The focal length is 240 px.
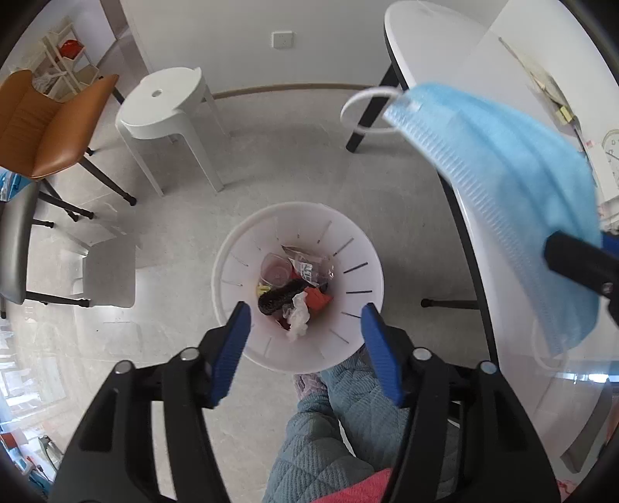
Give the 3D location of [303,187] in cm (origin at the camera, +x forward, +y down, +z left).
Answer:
(93.3, -26.2, 0.9)

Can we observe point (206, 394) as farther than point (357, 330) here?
No

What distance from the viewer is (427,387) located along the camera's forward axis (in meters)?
0.061

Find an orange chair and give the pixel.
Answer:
[50, 124]

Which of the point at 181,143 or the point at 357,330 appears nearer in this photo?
the point at 357,330

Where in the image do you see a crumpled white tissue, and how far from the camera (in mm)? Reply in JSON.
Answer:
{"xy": [299, 315], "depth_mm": 456}

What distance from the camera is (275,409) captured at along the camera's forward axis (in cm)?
74.6

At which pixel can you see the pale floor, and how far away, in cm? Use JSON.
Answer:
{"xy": [290, 155], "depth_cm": 95.9}

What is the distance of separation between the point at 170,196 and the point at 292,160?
21.33 inches

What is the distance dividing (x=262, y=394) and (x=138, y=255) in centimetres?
74.2

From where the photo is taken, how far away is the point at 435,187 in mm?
996

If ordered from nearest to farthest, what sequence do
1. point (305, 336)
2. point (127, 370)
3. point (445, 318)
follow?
point (127, 370) < point (305, 336) < point (445, 318)

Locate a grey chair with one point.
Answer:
(23, 248)

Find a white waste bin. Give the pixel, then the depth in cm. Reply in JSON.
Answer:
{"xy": [228, 267], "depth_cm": 35.7}

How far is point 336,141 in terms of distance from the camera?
3.267 ft

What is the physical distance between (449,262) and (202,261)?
102.6cm

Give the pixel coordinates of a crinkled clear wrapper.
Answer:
(310,265)

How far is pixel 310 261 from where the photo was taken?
1.510ft

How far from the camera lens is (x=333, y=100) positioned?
3.447ft

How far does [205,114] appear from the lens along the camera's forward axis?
0.969m

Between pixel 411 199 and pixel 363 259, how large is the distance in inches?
29.17

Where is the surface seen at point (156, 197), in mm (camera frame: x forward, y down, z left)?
(866, -236, 642)

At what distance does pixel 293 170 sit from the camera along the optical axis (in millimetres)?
945
